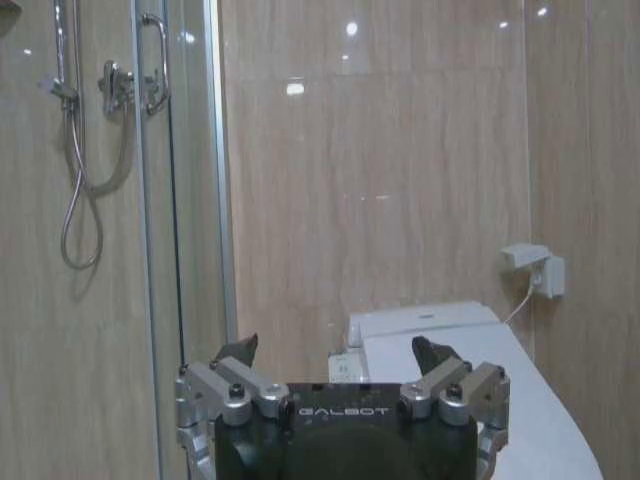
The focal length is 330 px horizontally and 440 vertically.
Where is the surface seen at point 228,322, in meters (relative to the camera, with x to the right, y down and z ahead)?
(-0.291, 0.188, 1.020)

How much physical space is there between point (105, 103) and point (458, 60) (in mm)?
1177

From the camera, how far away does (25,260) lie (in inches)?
41.22

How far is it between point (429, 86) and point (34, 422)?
4.981 ft

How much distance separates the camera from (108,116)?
1078 mm

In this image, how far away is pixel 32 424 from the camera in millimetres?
1000

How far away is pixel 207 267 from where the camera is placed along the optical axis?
94.0 cm

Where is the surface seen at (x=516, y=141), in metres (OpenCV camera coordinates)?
(0.697, -0.270, 1.134)

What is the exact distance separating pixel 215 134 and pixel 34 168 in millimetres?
607

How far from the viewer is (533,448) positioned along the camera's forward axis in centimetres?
59.1

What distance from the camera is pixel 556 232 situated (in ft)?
3.359

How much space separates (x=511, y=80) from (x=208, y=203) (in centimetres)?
108.6

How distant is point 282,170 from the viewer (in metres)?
1.098

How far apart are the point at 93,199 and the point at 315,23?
34.04 inches

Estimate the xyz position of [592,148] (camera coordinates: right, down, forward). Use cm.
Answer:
(75.3, -19.5, 87.9)

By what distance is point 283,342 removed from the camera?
1065 millimetres

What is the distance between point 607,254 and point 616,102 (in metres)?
0.292

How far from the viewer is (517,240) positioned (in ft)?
3.699
